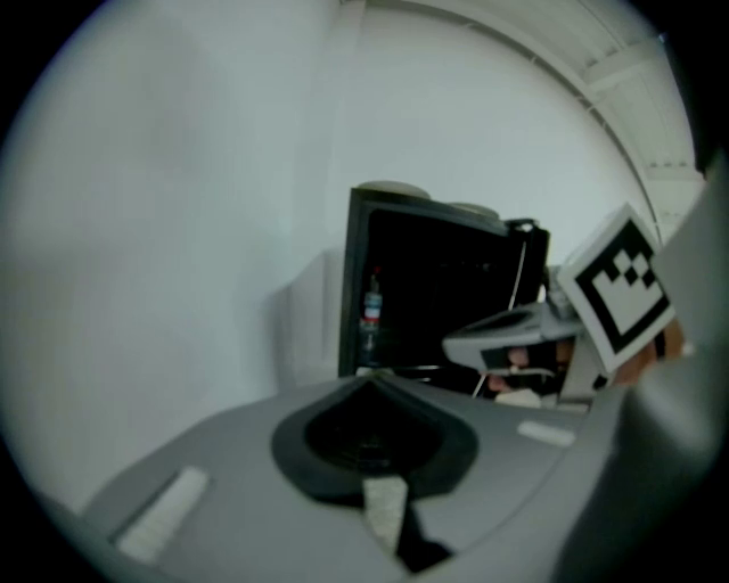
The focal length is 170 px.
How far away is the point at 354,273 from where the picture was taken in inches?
11.44

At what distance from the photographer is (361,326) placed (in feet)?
1.924

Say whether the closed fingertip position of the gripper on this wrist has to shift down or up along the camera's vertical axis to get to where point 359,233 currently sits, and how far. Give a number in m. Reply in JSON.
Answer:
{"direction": "up", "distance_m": 0.149}

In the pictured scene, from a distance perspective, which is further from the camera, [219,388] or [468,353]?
[219,388]

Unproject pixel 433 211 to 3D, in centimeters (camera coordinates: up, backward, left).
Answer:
(13.9, -27.0, -11.7)

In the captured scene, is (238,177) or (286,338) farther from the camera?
(286,338)

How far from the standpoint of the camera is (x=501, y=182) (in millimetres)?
614

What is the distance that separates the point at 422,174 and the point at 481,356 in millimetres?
734

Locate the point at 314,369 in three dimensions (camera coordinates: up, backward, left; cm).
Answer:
(-36.7, -74.6, 23.8)

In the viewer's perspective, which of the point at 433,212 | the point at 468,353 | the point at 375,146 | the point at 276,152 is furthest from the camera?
the point at 375,146

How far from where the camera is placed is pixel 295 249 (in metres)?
0.630

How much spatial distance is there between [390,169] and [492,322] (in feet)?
2.244

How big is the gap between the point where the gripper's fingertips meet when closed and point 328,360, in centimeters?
70.3

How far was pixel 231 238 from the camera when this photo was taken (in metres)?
0.328

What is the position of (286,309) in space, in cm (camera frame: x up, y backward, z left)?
(-7.1, -64.7, 31.7)

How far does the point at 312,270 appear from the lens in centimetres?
65.2

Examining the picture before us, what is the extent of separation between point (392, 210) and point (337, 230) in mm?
404

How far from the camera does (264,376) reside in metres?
0.497

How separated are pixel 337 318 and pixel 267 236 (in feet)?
1.332

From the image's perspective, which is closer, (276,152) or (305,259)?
(276,152)

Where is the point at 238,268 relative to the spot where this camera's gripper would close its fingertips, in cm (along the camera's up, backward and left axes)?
(11.1, -25.7, 32.3)

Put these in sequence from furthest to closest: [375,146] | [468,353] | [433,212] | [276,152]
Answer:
1. [375,146]
2. [276,152]
3. [433,212]
4. [468,353]

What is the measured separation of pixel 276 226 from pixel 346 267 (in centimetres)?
38.9

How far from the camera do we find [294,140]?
492mm

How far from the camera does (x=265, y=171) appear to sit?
39.4cm

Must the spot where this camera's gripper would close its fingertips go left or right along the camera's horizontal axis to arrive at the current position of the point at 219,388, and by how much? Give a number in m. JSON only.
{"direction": "left", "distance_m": 0.346}

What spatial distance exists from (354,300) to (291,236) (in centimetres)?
47.3
